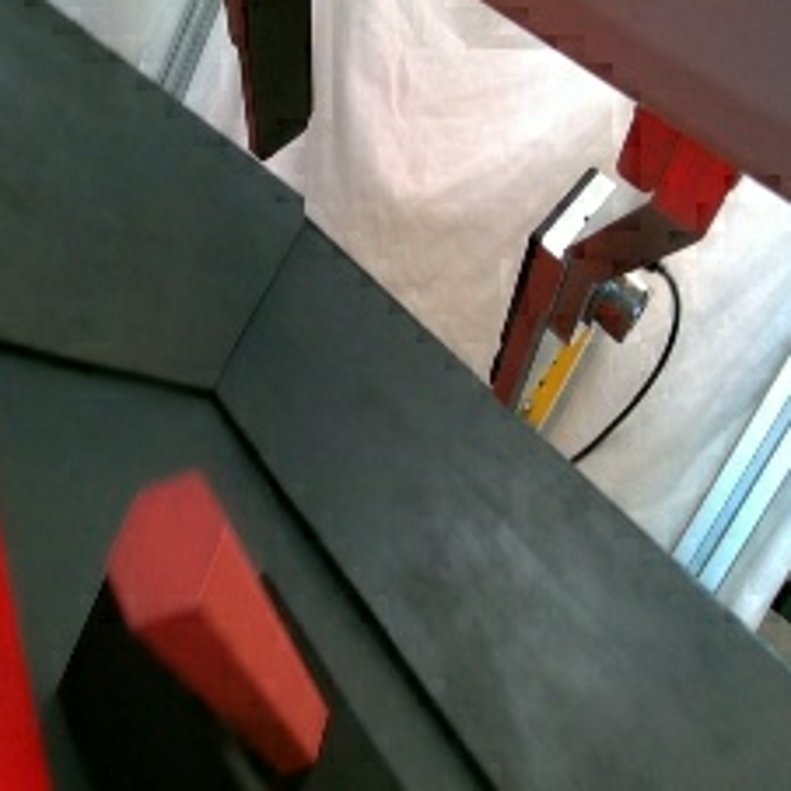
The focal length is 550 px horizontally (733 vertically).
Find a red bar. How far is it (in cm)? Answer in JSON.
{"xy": [180, 579], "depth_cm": 13.8}
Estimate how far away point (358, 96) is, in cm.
76.3
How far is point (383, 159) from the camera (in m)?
0.722
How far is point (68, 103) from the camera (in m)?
0.420
